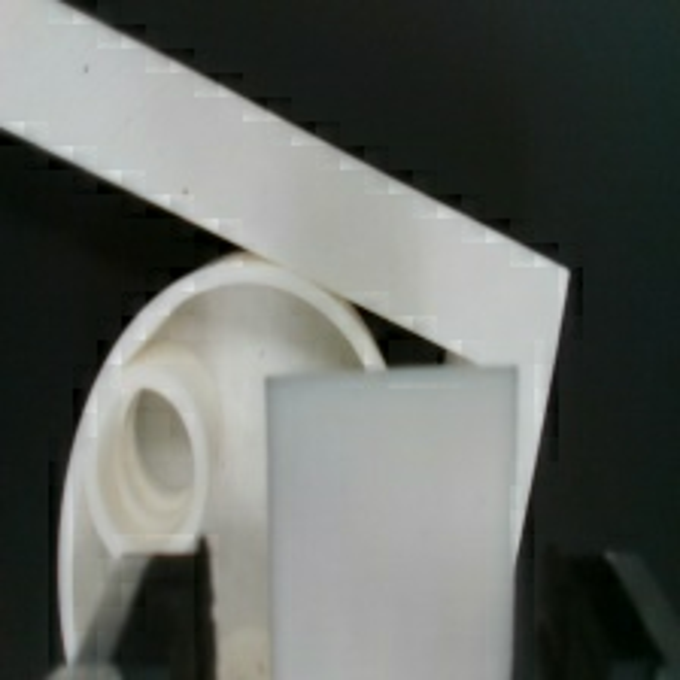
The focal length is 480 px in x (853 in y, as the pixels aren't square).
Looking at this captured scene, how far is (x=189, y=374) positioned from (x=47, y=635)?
3.03 inches

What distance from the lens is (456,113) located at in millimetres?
152

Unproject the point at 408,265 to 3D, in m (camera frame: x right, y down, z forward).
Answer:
(0.017, -0.010, 0.126)

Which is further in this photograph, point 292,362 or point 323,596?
point 292,362

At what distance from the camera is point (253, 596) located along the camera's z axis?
0.506 ft

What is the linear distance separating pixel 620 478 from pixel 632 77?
0.08m

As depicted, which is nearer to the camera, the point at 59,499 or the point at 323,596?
the point at 323,596

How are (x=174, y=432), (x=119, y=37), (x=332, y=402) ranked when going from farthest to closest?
(x=174, y=432), (x=119, y=37), (x=332, y=402)

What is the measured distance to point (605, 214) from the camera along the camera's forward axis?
159 mm

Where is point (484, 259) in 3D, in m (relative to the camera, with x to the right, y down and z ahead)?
(0.037, -0.011, 0.128)

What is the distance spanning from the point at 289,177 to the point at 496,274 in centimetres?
5.7

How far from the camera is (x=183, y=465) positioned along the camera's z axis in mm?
147

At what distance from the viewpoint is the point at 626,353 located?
0.16 meters

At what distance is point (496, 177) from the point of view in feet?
0.51

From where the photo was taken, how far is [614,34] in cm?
15.4

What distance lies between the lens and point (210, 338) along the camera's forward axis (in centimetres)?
14.3

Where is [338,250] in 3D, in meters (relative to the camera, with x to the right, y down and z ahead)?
(-0.002, -0.012, 0.124)

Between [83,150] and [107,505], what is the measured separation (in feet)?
0.17

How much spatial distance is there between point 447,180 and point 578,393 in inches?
2.43

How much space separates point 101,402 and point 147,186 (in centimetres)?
3.4

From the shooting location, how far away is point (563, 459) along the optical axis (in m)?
0.17

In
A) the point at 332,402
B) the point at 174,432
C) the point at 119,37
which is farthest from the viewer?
the point at 174,432

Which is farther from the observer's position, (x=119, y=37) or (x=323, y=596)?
(x=119, y=37)
